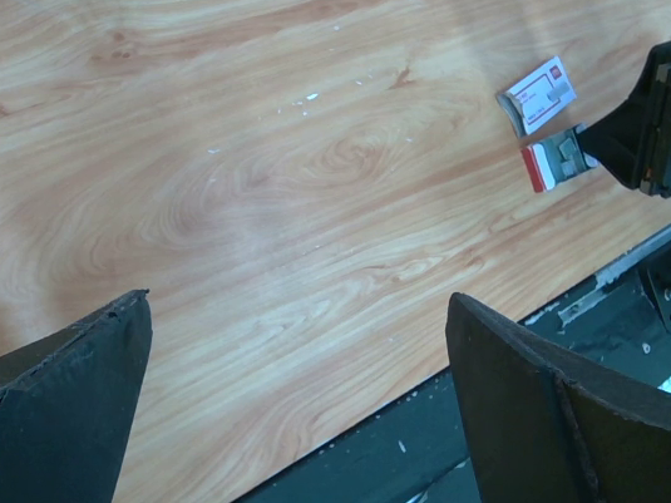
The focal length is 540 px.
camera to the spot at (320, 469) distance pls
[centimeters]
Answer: 34.7 cm.
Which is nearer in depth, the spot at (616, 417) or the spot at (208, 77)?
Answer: The spot at (616, 417) is nearer.
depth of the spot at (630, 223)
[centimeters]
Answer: Around 49.3 cm.
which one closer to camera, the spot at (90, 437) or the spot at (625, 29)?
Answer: It looks like the spot at (90, 437) is nearer.
